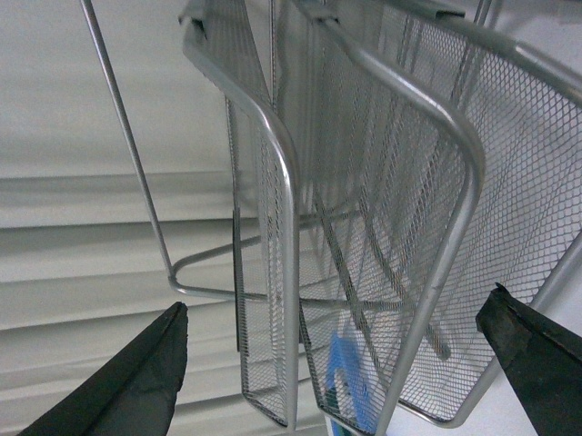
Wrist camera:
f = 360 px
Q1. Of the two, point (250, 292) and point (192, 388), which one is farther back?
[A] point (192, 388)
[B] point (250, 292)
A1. [A] point (192, 388)

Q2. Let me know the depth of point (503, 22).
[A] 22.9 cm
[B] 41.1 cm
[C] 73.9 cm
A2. [A] 22.9 cm

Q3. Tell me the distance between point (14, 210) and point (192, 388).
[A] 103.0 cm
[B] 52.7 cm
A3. [B] 52.7 cm

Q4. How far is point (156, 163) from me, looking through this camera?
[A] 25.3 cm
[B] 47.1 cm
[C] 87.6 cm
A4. [B] 47.1 cm

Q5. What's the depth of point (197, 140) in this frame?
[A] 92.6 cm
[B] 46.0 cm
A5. [B] 46.0 cm

